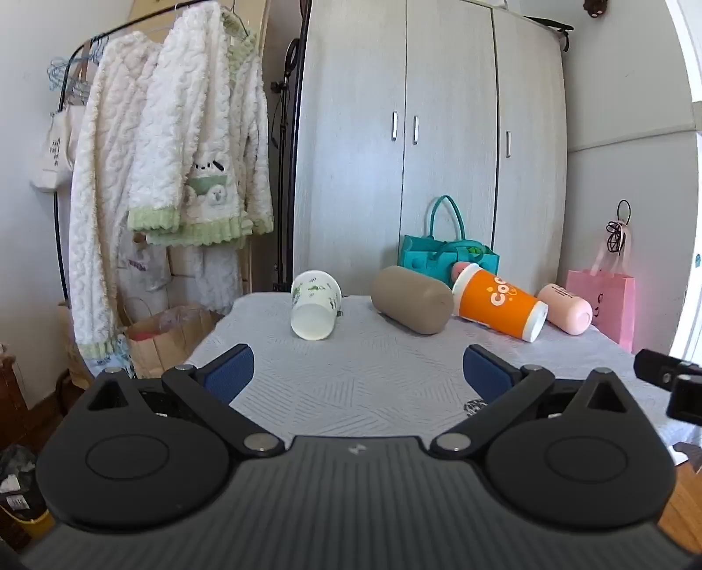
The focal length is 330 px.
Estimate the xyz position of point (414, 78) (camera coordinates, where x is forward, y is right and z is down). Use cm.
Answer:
(96.5, 20.5, -65.5)

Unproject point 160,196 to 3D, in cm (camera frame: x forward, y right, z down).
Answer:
(55.0, -38.0, -14.7)

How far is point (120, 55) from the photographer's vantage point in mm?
570

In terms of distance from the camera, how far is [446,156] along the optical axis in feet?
3.39

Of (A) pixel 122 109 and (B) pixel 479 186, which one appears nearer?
(A) pixel 122 109

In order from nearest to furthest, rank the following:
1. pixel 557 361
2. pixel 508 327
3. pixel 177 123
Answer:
pixel 557 361 < pixel 508 327 < pixel 177 123

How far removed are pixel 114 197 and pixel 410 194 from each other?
905 millimetres

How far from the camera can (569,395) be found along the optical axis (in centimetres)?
7.8

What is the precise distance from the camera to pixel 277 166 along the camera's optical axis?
1230 millimetres

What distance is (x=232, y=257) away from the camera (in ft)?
3.40

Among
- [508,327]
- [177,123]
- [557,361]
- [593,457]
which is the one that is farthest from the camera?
[177,123]

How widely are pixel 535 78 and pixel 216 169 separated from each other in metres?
1.21

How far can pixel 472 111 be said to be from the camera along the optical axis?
1.00 meters

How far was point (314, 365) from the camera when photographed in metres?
0.33

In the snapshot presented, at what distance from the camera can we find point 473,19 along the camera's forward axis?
91.7cm

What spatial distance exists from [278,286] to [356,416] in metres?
1.07

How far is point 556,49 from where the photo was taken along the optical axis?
0.96 metres

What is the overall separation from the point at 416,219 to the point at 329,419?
90.3 centimetres

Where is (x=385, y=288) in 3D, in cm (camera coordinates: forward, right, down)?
(46.3, 4.3, 2.4)

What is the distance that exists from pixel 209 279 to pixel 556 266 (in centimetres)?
132.7

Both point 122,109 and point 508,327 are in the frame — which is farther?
point 122,109

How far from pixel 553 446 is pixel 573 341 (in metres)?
0.47

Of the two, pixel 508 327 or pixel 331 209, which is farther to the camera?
pixel 331 209
